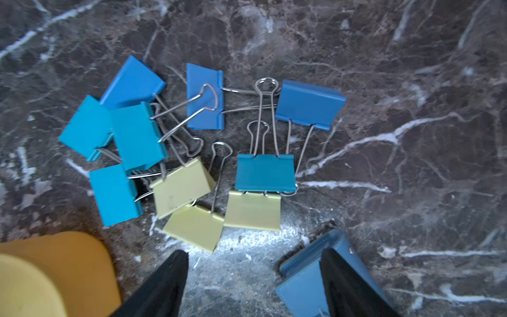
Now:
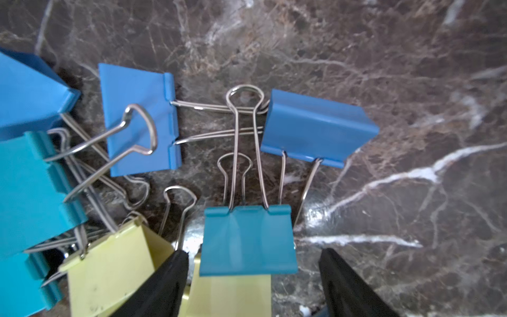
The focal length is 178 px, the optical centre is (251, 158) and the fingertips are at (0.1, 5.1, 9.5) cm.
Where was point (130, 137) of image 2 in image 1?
[201, 103]
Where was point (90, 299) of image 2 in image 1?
[169, 202]
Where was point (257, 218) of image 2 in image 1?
[271, 161]
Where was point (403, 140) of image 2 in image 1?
[371, 114]
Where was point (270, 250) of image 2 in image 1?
[281, 177]
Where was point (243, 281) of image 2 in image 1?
[261, 204]
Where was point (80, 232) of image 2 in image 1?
[163, 166]
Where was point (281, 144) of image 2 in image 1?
[288, 115]
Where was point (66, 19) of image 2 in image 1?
[162, 41]
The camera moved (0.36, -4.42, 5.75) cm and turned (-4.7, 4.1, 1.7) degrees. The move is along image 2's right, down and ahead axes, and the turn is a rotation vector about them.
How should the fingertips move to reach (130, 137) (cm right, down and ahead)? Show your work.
Match in image 1: (201, 103)
Lens distortion: small
Without the rotation = (201, 103) rotated by (4.7, -4.1, -1.7) degrees = (183, 87)
Shift in x = 183 - 130 = 53 px
Pixels from centre = 183 - 251 = -68 px
Depth = (focal length * move right - pixels from centre * move ahead) / shift = (178 * 0.36 - (-68) * 5.75) / 53 = (64.08 - (-391)) / 53 = 455.08 / 53 = 8.6 cm
Right of the camera = (x - centre x) * depth / focal length = (130 - 251) * 8.6 / 178 = -5.8 cm
Down from the camera = (y - centre y) * depth / focal length = (137 - 158) * 8.6 / 178 = -1.0 cm
From the fingertips = (right, down, depth) - fingertips = (-5.8, -1.0, 8.6) - (0.1, 5.1, 9.5) = (-5.9, -6.1, -0.9) cm
Between the fingers? no
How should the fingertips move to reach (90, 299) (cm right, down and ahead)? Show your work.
Match in image 1: (169, 202)
Lens distortion: small
Without the rotation = (169, 202) rotated by (4.7, -4.1, -1.7) degrees = (156, 191)
Shift in y = 191 - 299 = -108 px
Pixels from centre = 191 - 158 = 33 px
Depth = (focal length * move down - pixels from centre * move ahead) / shift = (178 * (-4.42) - 33 * 5.75) / (-108) = (-786.76 - 189.75) / (-108) = -976.51 / (-108) = 9.0 cm
Right of the camera ≈ -8.2 cm
Down from the camera ≈ 6.7 cm
From the fingertips = (right, down, depth) - fingertips = (-8.2, 6.7, 9.0) - (0.1, 5.1, 9.5) = (-8.3, 1.6, -0.5) cm
Between the fingers? no
